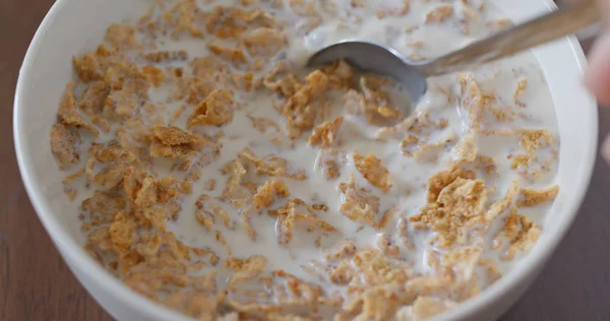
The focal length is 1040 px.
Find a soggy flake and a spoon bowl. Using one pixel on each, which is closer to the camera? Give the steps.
Soggy flake: at (453, 211), depth ≈ 33.1 cm
Spoon bowl: at (375, 63), depth ≈ 38.2 cm
Comparison: 33.1 < 38.2
Closer to the camera: soggy flake
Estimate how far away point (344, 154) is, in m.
0.35
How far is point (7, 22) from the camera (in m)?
0.42
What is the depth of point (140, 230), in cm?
32.9
